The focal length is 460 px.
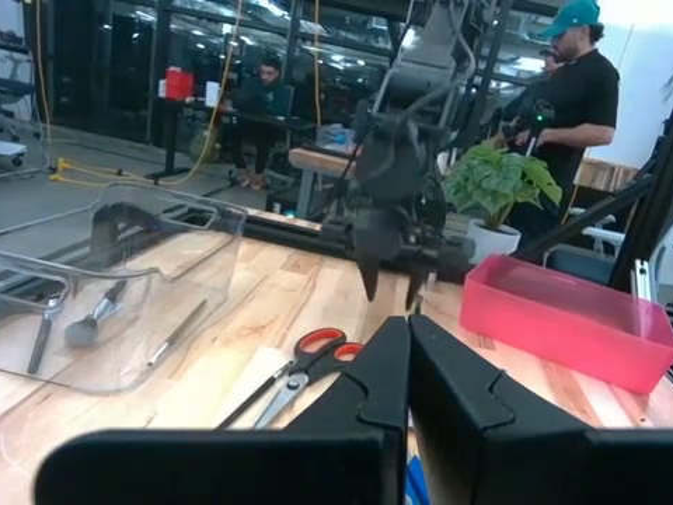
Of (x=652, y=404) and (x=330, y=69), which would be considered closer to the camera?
(x=652, y=404)

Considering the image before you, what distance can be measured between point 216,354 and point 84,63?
494.0 centimetres

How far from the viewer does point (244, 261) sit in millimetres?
710

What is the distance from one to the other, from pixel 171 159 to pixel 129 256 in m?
4.131

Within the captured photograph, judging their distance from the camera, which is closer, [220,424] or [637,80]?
[220,424]

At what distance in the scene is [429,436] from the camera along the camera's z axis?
0.082 m

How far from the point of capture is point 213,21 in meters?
4.143

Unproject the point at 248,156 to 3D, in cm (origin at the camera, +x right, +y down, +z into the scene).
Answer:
(-77.7, -85.8, 414.6)

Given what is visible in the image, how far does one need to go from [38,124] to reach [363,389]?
5.186m

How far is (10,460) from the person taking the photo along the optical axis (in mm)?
307

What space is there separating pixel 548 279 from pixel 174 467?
2.496 feet

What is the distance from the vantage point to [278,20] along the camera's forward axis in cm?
405.9

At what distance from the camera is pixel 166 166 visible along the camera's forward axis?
4462mm

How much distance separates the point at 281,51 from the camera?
407.0 cm

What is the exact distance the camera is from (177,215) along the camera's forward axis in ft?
2.339

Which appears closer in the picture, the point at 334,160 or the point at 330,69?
the point at 334,160

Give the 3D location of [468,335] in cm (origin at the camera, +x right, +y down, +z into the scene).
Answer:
(17.9, 11.2, 59.9)
